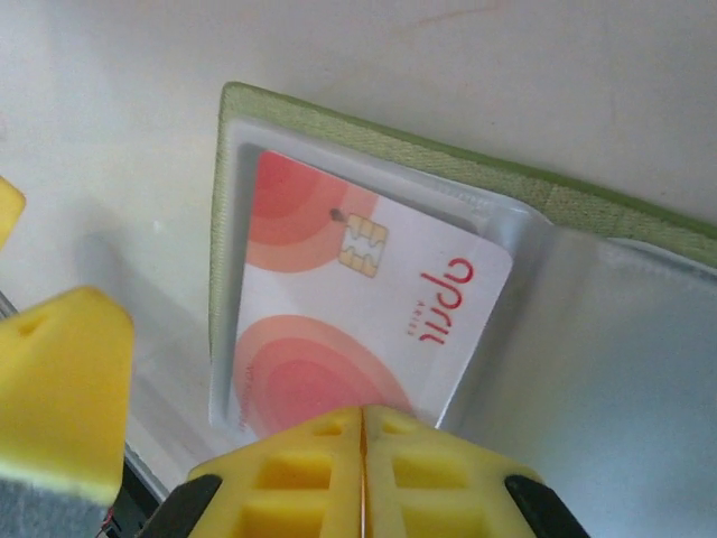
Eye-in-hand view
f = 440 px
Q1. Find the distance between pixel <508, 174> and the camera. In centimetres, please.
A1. 7.9 cm

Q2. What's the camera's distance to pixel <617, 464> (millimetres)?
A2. 81 mm

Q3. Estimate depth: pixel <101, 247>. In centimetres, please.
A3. 20.9 cm

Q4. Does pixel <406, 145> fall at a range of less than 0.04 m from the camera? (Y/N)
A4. N

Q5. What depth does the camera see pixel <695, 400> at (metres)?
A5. 0.072 m

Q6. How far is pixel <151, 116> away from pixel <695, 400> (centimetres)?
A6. 16.7 cm

